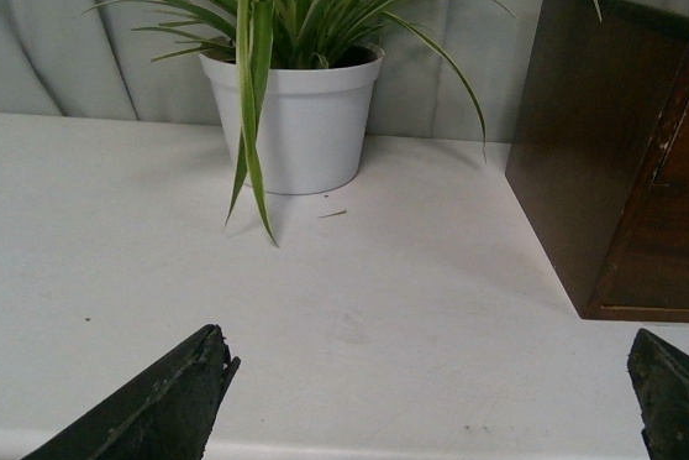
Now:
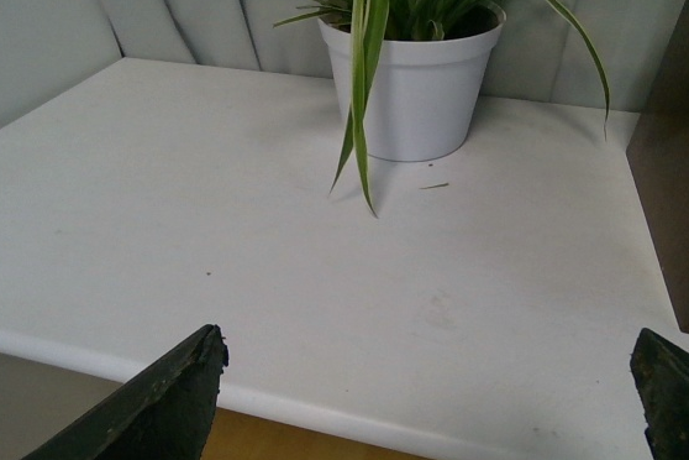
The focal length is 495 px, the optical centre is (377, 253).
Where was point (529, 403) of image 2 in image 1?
[456, 403]
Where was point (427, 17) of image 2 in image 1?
[310, 52]
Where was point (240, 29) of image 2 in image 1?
[112, 76]
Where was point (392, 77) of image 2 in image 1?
[280, 107]
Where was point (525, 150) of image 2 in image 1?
[415, 178]
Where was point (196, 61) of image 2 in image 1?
[62, 113]
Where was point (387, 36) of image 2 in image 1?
[272, 66]
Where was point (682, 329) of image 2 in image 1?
[581, 316]
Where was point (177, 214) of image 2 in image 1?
[45, 262]
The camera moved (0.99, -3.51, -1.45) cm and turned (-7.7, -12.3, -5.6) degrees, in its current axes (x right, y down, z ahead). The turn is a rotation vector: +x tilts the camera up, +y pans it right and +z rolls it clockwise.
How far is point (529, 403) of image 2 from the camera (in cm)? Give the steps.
In image 1: (456, 403)
Lens distortion: small
With the camera's turn undone = (456, 403) rotated by (7.7, 12.3, 5.6) degrees = (553, 351)
Parallax in y = 351 - 403 = -52 px
Pixels from centre = 351 - 253 = 98 px
Depth = (focal length * move down - pixels from centre * move ahead) / parallax = (495 * (-3.51) - 98 * (-1.45)) / (-52) = (-1737.45 - (-142.1)) / (-52) = -1595.35 / (-52) = 30.7 cm
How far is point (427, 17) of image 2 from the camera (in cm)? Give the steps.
In image 1: (310, 52)
Lens distortion: small
With the camera's turn undone = (310, 52) rotated by (7.7, 12.3, 5.6) degrees = (441, -31)
Parallax in y = -31 - 17 = -48 px
Pixels from centre = -31 - 253 = -284 px
Depth = (focal length * move down - pixels from centre * move ahead) / parallax = (495 * (-3.51) - (-284) * (-1.45)) / (-48) = (-1737.45 - 411.8) / (-48) = -2149.25 / (-48) = 44.8 cm
